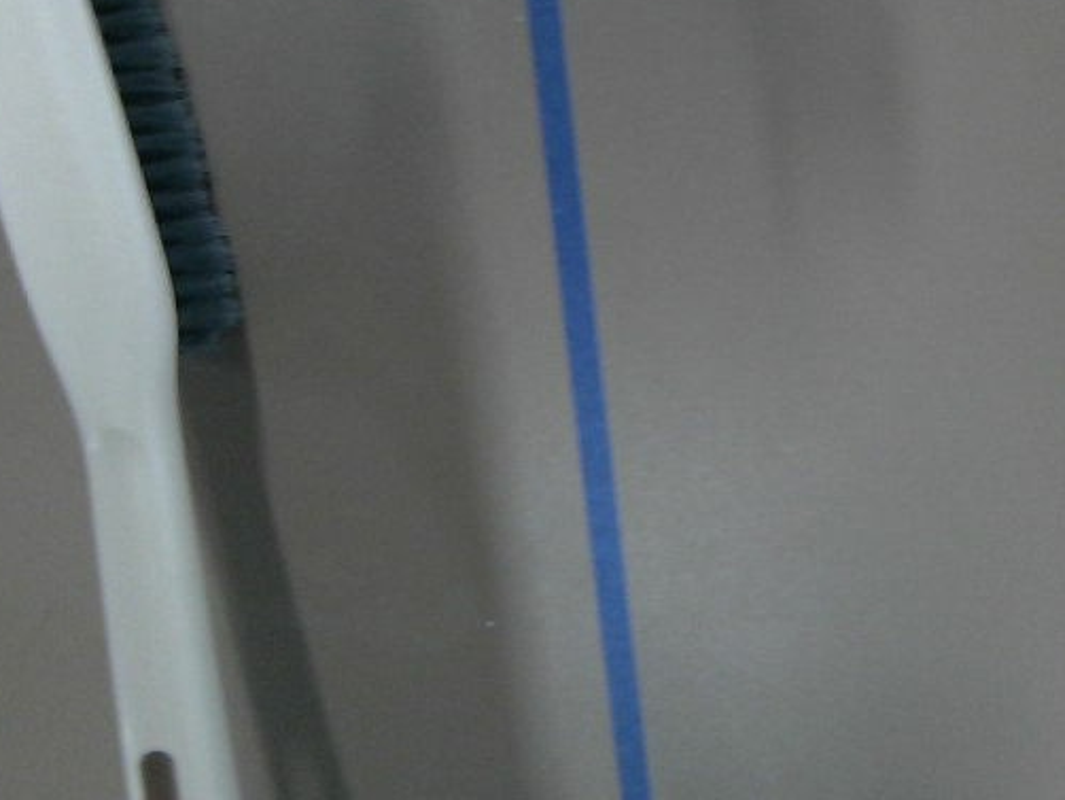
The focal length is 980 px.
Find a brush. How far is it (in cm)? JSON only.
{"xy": [62, 56], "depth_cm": 25.3}
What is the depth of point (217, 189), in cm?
30.5
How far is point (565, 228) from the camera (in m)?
0.302
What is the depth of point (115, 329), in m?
0.258
